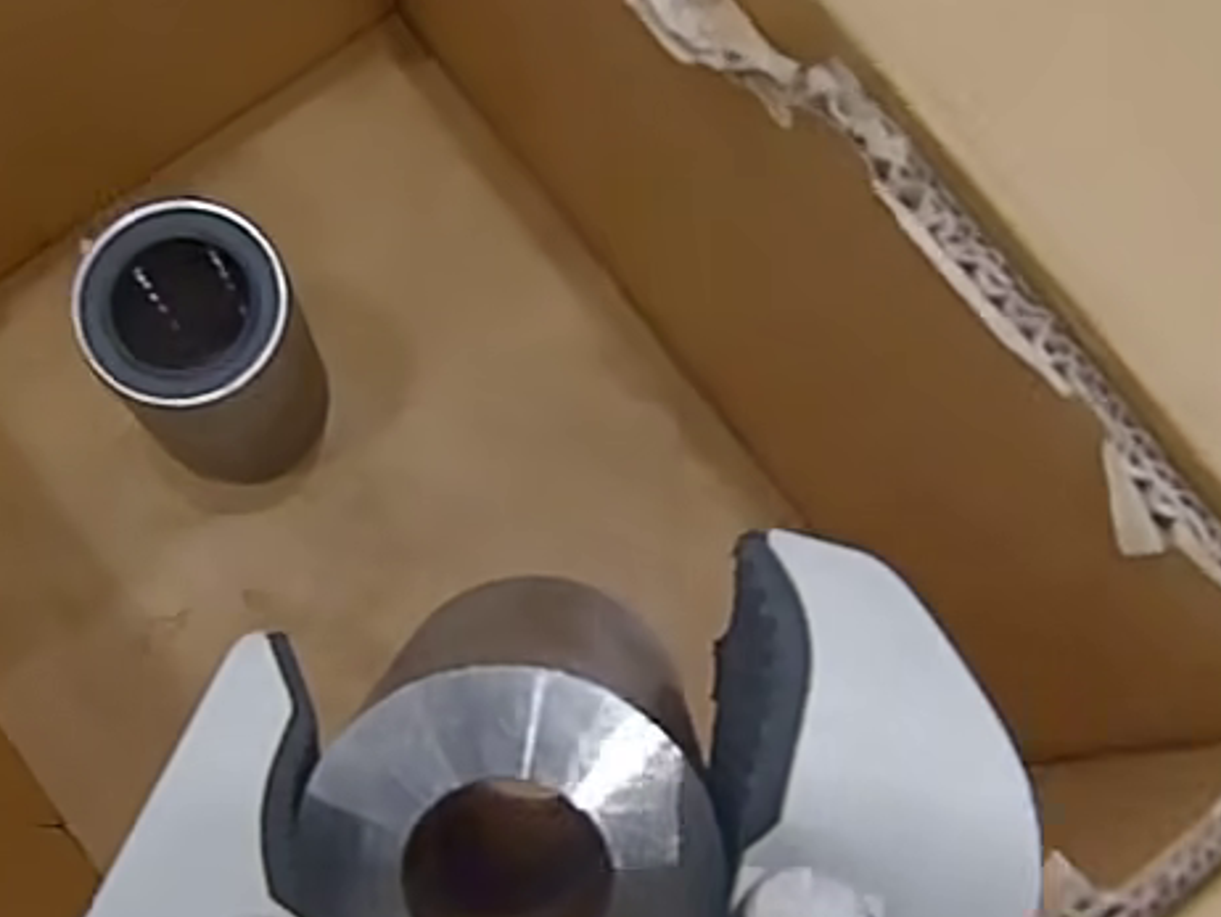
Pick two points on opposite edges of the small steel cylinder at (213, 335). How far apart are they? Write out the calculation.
Physical span: about 4.8 cm
Endpoints: (131, 406), (287, 272)
Apparent span = sqrt((287 - 131)^2 + (406 - 272)^2) = 206 px
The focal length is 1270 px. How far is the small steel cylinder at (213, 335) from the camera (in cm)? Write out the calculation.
Distance from the camera = focal length * physical span / apparent span = 1270 * 4.8 / 206 = 29.6 cm
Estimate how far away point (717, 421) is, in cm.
36.2
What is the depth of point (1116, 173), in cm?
20.3
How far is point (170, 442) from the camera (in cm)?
32.7
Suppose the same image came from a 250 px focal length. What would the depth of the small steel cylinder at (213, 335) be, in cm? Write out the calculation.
Distance from the camera = focal length * physical span / apparent span = 250 * 4.8 / 206 = 5.8 cm
